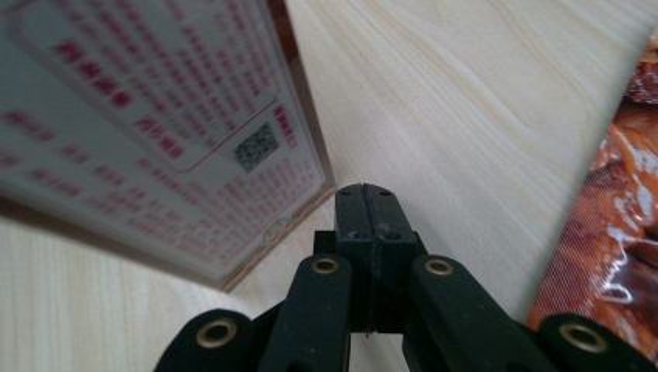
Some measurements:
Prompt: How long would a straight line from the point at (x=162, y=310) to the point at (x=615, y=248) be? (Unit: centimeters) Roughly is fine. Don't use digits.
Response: sixteen centimetres

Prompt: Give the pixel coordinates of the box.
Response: (x=155, y=132)

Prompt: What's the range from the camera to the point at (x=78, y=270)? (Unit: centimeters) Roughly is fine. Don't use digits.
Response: fourteen centimetres

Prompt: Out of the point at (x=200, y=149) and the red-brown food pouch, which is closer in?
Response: the point at (x=200, y=149)

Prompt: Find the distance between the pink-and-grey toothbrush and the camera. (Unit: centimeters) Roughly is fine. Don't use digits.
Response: no pink-and-grey toothbrush in view

